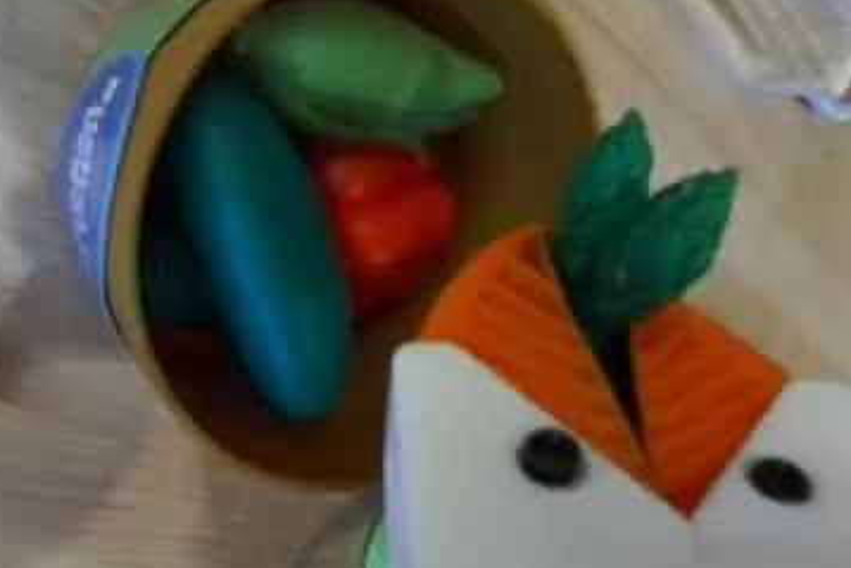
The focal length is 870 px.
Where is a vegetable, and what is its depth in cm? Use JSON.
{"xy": [246, 191], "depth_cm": 18.5}
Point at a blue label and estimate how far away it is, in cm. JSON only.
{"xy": [96, 127], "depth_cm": 20.0}
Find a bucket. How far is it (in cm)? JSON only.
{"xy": [509, 155], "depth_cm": 26.3}
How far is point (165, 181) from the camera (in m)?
0.195
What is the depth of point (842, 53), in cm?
37.7
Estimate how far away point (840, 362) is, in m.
0.559
